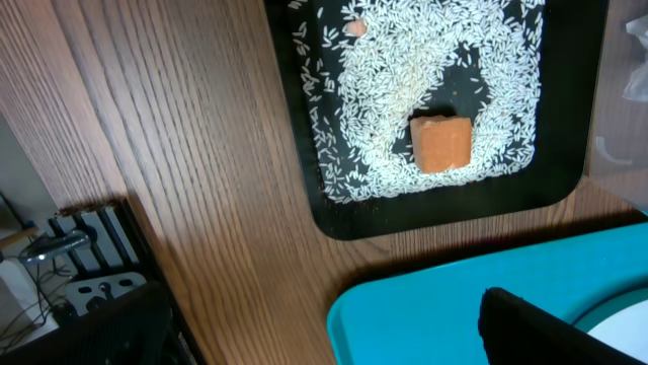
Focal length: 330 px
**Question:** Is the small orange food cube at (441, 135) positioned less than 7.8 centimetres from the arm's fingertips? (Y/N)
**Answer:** N

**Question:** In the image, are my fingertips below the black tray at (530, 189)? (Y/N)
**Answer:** Y

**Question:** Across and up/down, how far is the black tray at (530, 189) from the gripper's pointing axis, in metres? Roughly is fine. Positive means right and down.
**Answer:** (+0.16, +0.05)

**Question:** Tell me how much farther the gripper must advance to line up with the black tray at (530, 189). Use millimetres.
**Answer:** 164

